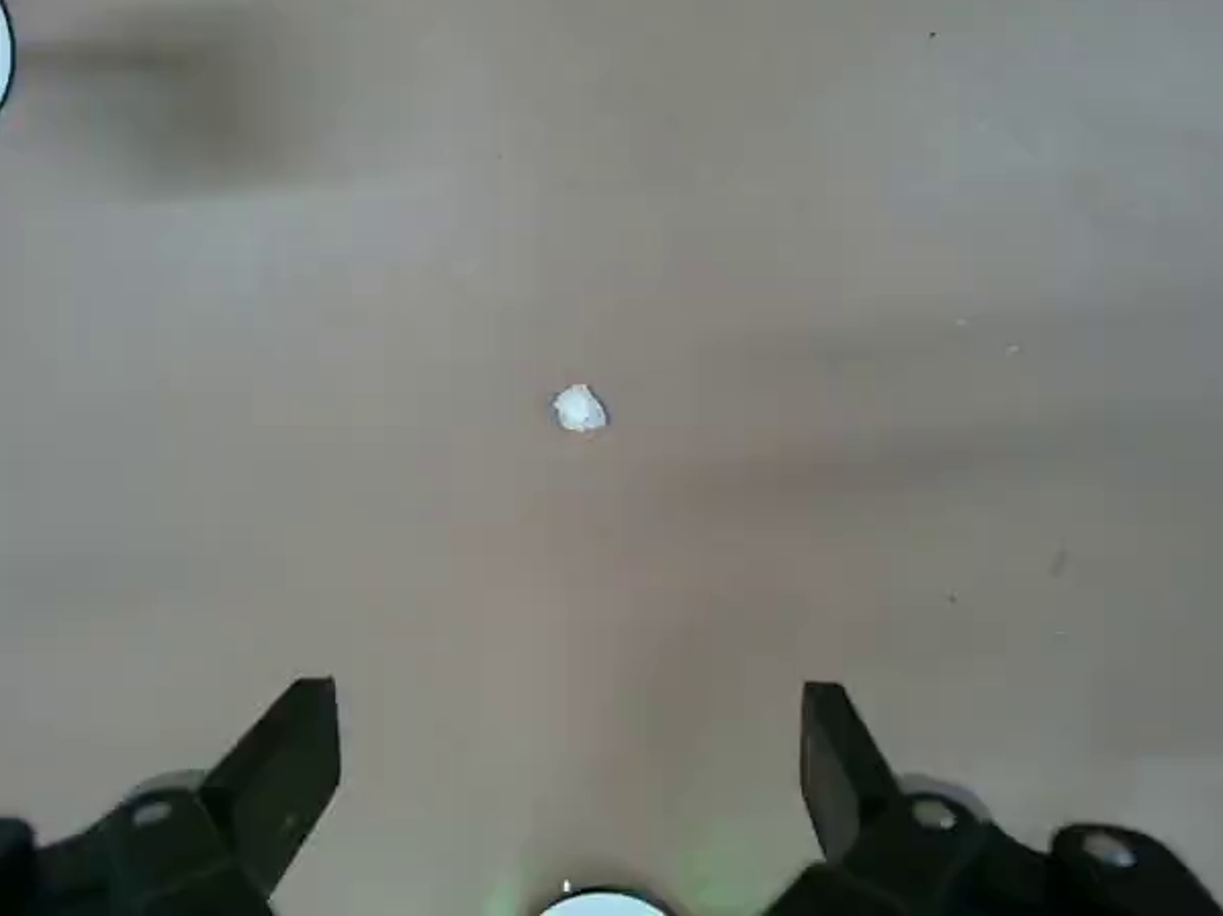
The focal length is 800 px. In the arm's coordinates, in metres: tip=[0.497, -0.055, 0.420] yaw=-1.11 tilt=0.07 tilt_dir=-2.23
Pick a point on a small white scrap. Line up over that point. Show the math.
Small white scrap: pixel (579, 414)
Where the gripper would land: (597, 397)
Gap right in the picture: about -0.012 m
Gap up in the picture: about -0.012 m
Picture right, in the arm's axes = (cos(yaw), sin(yaw)) = (cos(-1.11), sin(-1.11)) = (0.445, -0.896)
Picture up, in the arm's axes = (-sin(yaw), cos(yaw)) = (0.896, 0.445)
Move = gap right * picture right + gap up * picture up = -0.012 * (0.445, -0.896) + (-0.012) * (0.896, 0.445) = (-0.016, 0.005) m
New position = tip + move = (0.497, -0.055) + (-0.016, 0.005) = (0.481, -0.050) m
Length of the move = sqrt((-0.016)^2 + 0.005^2) = 0.017 m
Lined up before the move (within 0.02 m)? 0.017 < 0.02, so yes
